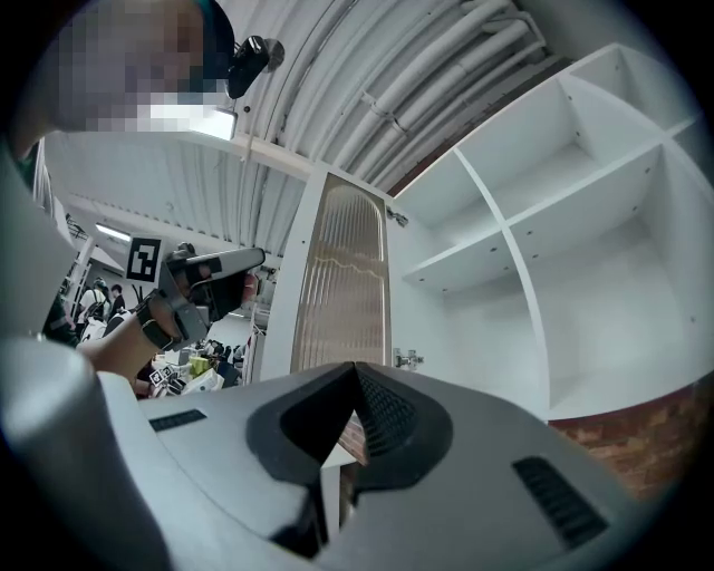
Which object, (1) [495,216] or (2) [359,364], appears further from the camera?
(1) [495,216]

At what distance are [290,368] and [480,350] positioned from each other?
1.606 ft

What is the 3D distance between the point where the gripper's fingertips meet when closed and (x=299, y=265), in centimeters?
24.4

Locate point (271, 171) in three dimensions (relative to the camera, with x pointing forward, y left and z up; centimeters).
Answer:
(137.1, 83.6, 109.6)

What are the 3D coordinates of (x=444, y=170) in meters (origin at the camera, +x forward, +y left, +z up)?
(0.433, -0.273, 0.352)

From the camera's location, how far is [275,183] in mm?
1501

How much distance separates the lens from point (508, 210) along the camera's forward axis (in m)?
0.402

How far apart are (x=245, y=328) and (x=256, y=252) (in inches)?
221.56

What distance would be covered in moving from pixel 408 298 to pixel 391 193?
1.021 metres

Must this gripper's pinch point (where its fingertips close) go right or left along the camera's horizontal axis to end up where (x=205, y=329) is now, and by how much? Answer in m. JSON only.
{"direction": "left", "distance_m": 0.194}

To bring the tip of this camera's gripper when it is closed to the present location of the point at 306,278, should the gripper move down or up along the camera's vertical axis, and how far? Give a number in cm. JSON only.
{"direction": "up", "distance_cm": 6.2}

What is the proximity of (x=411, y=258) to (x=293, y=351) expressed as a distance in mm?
414

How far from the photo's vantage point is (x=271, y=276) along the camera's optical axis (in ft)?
10.328

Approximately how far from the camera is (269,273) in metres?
3.135

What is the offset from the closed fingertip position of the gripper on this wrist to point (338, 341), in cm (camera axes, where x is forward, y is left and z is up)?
(19.6, 2.7, -5.7)

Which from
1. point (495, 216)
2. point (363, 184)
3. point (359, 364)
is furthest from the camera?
point (363, 184)

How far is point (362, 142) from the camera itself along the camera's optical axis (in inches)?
33.66

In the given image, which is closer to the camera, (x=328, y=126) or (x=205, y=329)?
(x=205, y=329)

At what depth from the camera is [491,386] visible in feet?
1.123

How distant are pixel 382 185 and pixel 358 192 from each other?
0.869m

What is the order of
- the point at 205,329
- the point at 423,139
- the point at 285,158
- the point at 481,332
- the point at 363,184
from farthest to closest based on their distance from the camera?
1. the point at 285,158
2. the point at 423,139
3. the point at 363,184
4. the point at 481,332
5. the point at 205,329

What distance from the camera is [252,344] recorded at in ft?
5.923

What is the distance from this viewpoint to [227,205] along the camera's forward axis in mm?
1691

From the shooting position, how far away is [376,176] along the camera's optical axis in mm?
1108

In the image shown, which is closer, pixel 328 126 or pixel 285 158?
pixel 328 126

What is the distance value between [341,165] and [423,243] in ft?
2.779

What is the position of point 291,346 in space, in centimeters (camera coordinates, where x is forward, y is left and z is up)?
(25.7, 10.7, -10.5)
